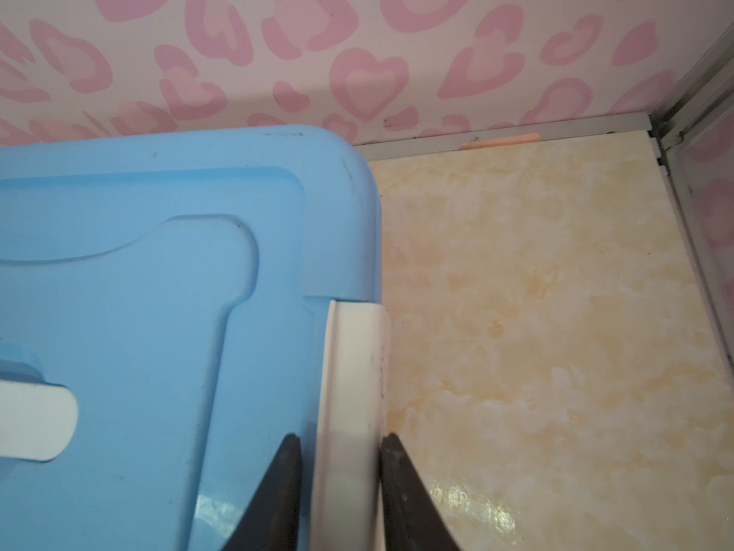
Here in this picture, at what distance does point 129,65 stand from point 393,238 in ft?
0.946

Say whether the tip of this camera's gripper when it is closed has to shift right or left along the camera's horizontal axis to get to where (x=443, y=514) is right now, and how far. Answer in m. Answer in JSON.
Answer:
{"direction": "right", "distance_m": 0.066}

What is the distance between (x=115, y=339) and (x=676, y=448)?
35.2cm

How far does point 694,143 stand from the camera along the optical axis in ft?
1.074

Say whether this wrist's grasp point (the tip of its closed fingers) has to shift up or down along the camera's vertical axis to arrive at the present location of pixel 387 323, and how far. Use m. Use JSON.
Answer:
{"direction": "up", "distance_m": 0.035}

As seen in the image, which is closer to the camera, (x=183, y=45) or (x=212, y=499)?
(x=212, y=499)

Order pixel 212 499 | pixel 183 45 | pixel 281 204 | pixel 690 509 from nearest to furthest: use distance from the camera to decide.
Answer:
1. pixel 212 499
2. pixel 281 204
3. pixel 690 509
4. pixel 183 45

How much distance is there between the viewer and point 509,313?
10.85 inches

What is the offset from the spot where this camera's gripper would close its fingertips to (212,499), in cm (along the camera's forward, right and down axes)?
(0.0, -3.9, 1.6)

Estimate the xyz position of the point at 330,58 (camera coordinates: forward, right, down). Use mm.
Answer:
(271, -34, -179)

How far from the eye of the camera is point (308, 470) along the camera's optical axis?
0.093 m

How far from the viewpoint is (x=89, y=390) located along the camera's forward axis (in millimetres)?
106

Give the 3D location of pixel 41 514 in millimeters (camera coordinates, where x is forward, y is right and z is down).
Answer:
(95, -112, 77)

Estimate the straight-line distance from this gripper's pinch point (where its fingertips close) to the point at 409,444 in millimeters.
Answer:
182

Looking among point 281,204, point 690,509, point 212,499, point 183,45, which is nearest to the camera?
point 212,499

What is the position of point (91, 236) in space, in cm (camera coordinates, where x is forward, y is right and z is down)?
(12.7, -12.4, -1.6)

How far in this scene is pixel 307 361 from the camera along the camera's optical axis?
0.104 m

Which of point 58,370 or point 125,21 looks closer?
point 58,370

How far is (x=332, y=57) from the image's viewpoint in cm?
27.0

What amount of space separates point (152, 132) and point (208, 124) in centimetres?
7.1

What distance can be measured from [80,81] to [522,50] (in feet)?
1.338

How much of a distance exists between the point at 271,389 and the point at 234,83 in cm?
29.6

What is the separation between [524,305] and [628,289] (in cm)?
8.1

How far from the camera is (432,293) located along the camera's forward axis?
28.7cm

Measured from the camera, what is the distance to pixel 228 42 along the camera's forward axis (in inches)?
9.93

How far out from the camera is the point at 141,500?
9.4 centimetres

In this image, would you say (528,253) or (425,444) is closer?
(425,444)
